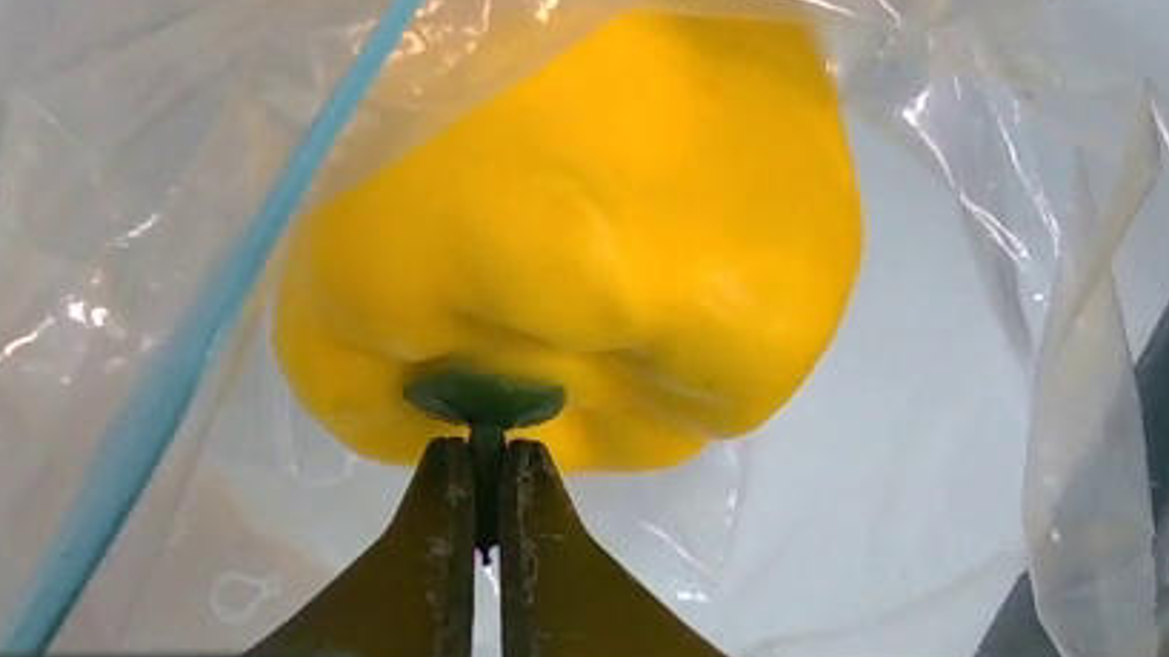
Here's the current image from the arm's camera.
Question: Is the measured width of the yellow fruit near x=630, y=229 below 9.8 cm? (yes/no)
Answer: Yes

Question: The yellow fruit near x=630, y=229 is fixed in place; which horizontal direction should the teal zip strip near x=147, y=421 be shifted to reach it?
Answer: right

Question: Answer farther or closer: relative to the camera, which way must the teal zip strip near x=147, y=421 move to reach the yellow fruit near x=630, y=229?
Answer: closer

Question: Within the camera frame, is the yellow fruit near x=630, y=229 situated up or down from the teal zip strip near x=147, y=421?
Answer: up

